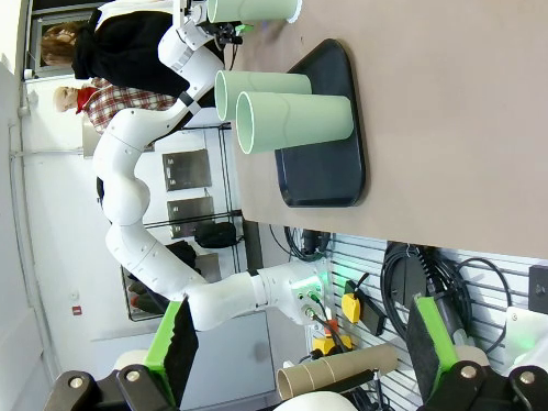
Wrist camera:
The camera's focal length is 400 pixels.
Am I right that the cup at (275, 120) is wider than 3 centimeters? (Y/N)
Answer:
Y
How long is the cup at (275, 120), as best you can tell? Roughly is fine.
Answer:
17 centimeters end to end.
Tell me how far into the scene the cup at (275, 120) sits, measured from the camera. Roughly is fine.
Answer:
It's 51 centimeters away.
